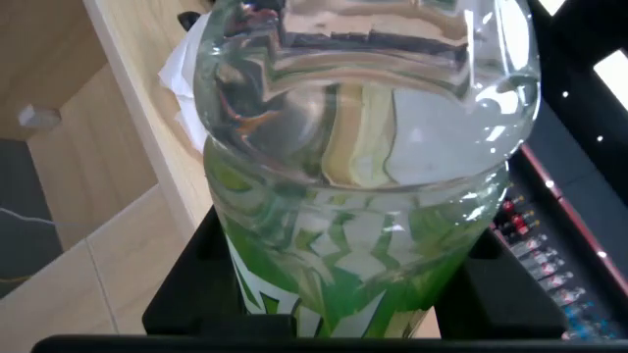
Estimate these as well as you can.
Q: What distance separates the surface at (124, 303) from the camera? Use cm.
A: 34.8 cm
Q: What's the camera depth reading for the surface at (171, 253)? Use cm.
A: 32.4 cm
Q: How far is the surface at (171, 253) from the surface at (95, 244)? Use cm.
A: 11.9 cm
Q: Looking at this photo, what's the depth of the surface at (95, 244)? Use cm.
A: 37.2 cm
